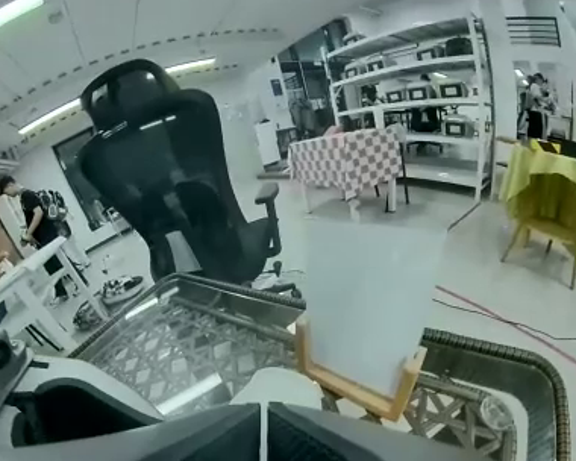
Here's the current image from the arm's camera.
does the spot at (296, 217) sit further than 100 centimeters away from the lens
Yes
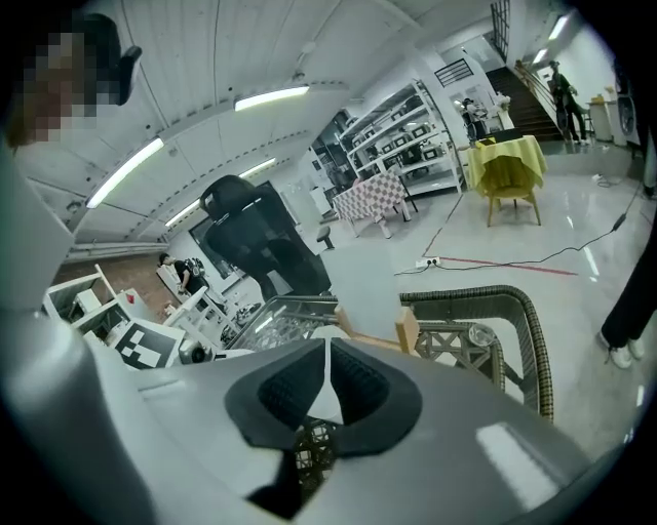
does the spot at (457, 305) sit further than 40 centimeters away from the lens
No
